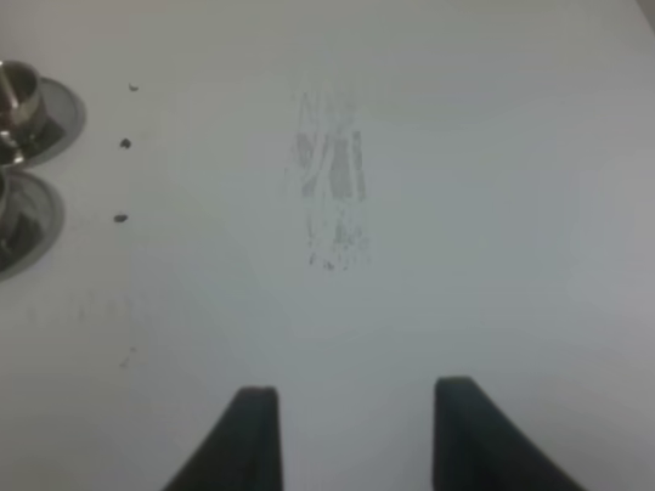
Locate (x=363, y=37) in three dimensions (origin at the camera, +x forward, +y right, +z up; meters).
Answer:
(0.591, 0.029, 0.168)

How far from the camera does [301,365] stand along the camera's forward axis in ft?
1.34

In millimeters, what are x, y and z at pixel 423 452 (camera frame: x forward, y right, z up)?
(376, 49, -105)

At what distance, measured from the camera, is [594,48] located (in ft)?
1.89

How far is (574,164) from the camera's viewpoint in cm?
49.9

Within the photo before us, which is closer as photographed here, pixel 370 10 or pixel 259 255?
pixel 259 255

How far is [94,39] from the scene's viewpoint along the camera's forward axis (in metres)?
0.59

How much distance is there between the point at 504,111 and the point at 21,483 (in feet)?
1.28

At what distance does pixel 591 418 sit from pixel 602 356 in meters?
0.04

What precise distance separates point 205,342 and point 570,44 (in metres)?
0.37

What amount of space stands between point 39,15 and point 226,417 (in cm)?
59.7

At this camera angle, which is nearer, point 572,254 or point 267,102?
point 572,254

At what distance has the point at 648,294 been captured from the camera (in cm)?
43.4

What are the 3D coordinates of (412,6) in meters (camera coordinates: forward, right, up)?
(0.615, 0.071, 0.200)

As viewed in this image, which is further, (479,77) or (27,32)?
(27,32)

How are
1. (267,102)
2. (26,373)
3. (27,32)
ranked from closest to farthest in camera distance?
(26,373)
(267,102)
(27,32)

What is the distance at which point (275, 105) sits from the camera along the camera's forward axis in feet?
1.77

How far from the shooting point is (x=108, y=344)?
41.7cm

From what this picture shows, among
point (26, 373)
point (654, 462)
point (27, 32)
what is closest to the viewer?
point (654, 462)

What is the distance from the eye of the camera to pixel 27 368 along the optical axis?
408 millimetres

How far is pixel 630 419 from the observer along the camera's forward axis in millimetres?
386

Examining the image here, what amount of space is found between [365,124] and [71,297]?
23.3 centimetres

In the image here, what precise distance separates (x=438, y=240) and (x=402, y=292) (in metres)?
0.05
